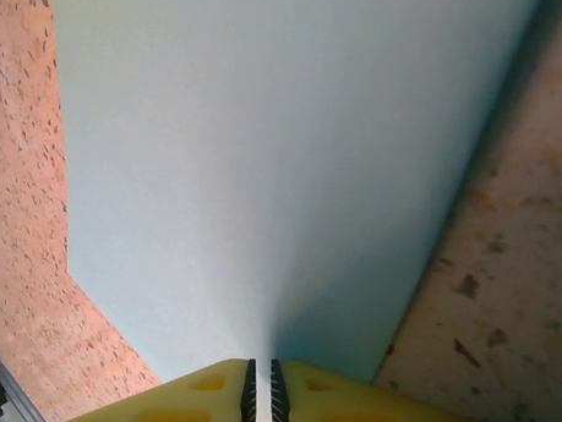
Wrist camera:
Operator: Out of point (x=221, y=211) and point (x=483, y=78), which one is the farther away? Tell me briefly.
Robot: Of point (x=221, y=211) and point (x=483, y=78), the one with the larger depth is point (x=221, y=211).
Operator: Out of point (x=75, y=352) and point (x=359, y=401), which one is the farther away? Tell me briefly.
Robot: Of point (x=75, y=352) and point (x=359, y=401), the one with the larger depth is point (x=75, y=352).
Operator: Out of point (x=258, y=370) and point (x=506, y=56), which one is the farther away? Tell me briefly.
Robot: Of point (x=258, y=370) and point (x=506, y=56), the one with the larger depth is point (x=258, y=370).
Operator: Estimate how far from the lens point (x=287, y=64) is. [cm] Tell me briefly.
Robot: The camera sees point (x=287, y=64) at a depth of 6.6cm.
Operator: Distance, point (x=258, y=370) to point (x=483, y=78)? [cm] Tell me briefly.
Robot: Measured in 3D, the distance from point (x=258, y=370) to point (x=483, y=78) is 7.6cm.
